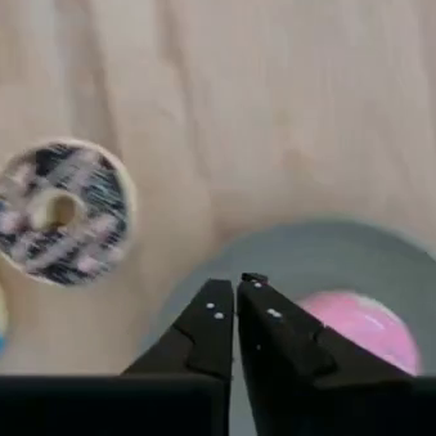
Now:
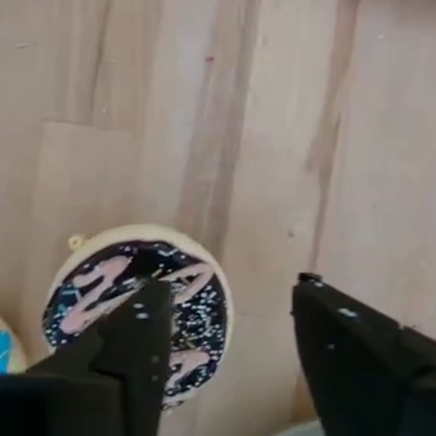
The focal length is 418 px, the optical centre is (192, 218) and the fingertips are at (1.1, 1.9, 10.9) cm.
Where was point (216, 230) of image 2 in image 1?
[108, 131]
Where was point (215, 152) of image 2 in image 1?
[88, 72]
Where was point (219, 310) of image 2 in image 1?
[114, 181]
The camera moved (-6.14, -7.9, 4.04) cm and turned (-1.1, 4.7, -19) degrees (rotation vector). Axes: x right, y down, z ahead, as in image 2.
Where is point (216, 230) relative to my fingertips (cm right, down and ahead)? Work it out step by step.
Same point in image 1: (108, 131)
Lens distortion: small
Without the rotation = (108, 131) rotated by (1.1, -4.7, 19) degrees = (107, 92)
Parallax in y = 92 - 230 = -138 px
Pixels from centre = 92 - 218 = -126 px
Depth = (focal length × move down - pixels from centre × move ahead) / parallax = (418 × (-7.9) - (-126) × 4.04) / (-138) = (-3302.2 - (-509.04)) / (-138) = -2793.16 / (-138) = 20.2 cm
Right of the camera = (x - centre x) × depth / focal length = (216 - 192) × 20.2 / 418 = 1.2 cm
Down from the camera = (y - centre y) × depth / focal length = (230 - 218) × 20.2 / 418 = 0.6 cm
Offset = (right, down, depth) - fingertips = (1.2, 0.6, 20.2) - (1.1, 1.9, 10.9) = (0.1, -1.3, 9.3) cm
Would the fingertips close on that exact spot? no
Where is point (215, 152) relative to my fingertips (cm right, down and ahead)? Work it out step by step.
Same point in image 1: (88, 72)
Lens distortion: small
Without the rotation = (88, 72) rotated by (1.1, -4.7, 19) degrees = (107, 28)
Parallax in y = 28 - 152 = -124 px
Pixels from centre = 28 - 218 = -190 px
Depth = (focal length × move down - pixels from centre × move ahead) / parallax = (418 × (-7.9) - (-190) × 4.04) / (-124) = (-3302.2 - (-767.6)) / (-124) = -2534.6 / (-124) = 20.4 cm
Right of the camera = (x - centre x) × depth / focal length = (215 - 192) × 20.4 / 418 = 1.1 cm
Down from the camera = (y - centre y) × depth / focal length = (152 - 218) × 20.4 / 418 = -3.2 cm
Offset = (right, down, depth) - fingertips = (1.1, -3.2, 20.4) - (1.1, 1.9, 10.9) = (0.0, -5.1, 9.5) cm
Would the fingertips close on that exact spot? no
